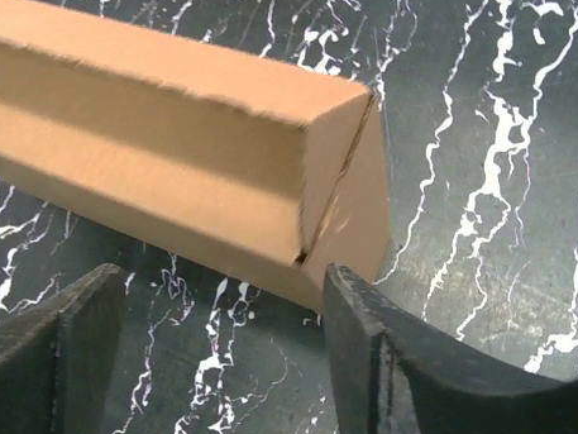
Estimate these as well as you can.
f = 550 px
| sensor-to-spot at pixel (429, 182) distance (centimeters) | 34.7 |
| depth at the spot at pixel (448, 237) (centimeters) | 33.6 |
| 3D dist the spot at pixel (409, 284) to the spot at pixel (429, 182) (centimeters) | 6.4 |
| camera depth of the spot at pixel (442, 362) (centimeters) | 8.2 |
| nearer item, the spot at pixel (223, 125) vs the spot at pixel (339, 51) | spot at pixel (223, 125) |
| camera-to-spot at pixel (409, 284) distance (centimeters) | 33.5 |
